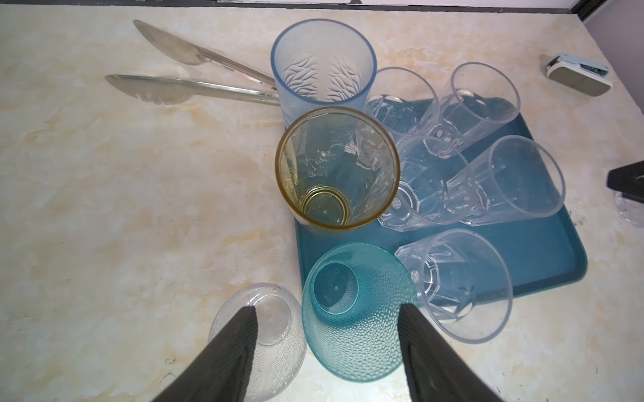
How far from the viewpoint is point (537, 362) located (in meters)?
0.264

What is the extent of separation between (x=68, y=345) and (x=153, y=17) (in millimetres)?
404

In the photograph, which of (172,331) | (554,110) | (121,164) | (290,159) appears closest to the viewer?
(290,159)

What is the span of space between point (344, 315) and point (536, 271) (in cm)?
26.4

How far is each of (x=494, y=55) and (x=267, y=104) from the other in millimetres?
429

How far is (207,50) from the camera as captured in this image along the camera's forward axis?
0.321m

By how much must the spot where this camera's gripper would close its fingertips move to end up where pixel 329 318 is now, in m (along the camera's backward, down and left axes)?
(-0.141, 0.073, -0.005)

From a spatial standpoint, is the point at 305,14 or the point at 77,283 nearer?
the point at 77,283

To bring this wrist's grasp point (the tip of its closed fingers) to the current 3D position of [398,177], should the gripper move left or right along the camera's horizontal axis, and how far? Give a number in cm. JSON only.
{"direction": "right", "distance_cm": 4.8}

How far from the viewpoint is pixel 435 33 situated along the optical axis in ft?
1.365

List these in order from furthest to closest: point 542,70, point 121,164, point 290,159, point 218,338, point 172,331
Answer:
point 542,70 > point 121,164 > point 172,331 > point 290,159 > point 218,338

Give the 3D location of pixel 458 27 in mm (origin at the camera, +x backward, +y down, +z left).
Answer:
(-431, -297, -256)

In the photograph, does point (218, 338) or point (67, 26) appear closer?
point (218, 338)

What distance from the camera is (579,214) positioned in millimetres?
337

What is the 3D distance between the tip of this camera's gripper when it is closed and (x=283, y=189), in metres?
0.072

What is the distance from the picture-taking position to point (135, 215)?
251 mm

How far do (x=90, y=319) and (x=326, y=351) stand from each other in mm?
239

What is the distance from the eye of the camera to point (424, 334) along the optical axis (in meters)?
0.075

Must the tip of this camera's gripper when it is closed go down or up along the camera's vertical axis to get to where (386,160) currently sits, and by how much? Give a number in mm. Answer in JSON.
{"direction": "up", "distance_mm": 72}

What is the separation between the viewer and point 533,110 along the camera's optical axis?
1.279 ft

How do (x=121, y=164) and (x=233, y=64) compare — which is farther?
(x=233, y=64)

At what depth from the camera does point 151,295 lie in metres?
0.231

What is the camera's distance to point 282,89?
0.164m

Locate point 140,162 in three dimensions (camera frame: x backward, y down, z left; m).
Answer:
(-0.270, -0.034, 0.222)

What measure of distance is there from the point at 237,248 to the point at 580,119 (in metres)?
0.601

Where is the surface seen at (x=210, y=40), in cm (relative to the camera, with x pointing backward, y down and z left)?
(-34.1, -21.6, 17.3)

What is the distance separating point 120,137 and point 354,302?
1.102ft
